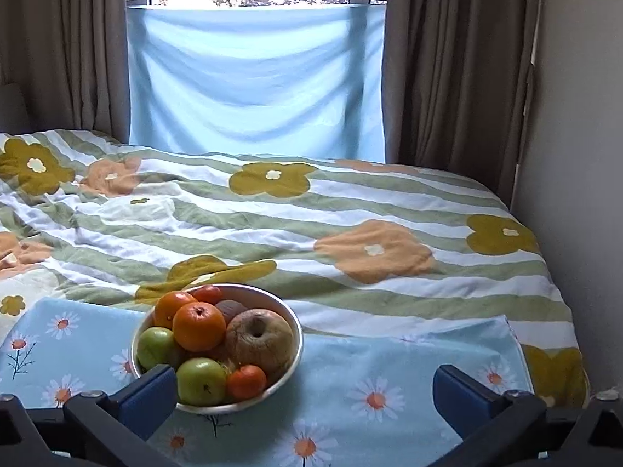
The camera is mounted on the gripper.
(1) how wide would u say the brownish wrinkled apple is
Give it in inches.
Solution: Something like 2.9 inches.
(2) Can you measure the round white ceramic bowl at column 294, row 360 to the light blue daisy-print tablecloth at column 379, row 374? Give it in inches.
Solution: The distance is about 4.1 inches.
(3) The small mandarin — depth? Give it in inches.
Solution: Maybe 15.3 inches.
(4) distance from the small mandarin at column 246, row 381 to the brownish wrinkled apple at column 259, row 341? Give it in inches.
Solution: About 1.8 inches, straight-line.
